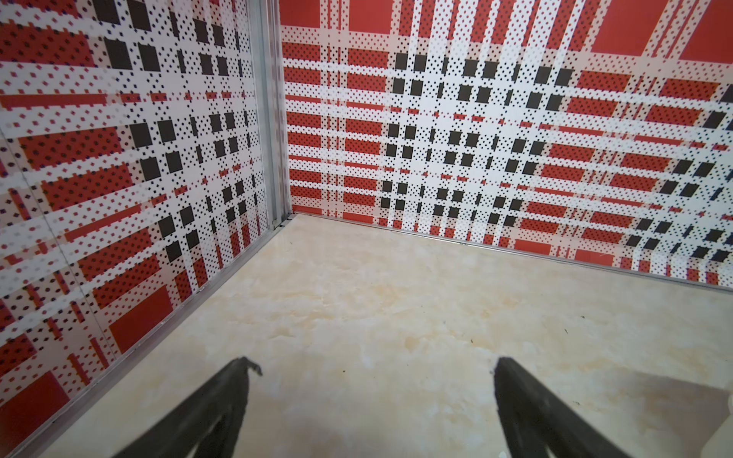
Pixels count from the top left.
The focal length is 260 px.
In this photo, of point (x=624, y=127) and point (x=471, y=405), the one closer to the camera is point (x=471, y=405).
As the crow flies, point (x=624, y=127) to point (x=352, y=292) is 0.487 meters.
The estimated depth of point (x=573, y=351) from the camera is 0.287 meters.
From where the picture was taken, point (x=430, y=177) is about 0.500 meters away.
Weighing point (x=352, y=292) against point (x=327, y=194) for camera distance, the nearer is point (x=352, y=292).
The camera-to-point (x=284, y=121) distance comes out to 0.502 meters.
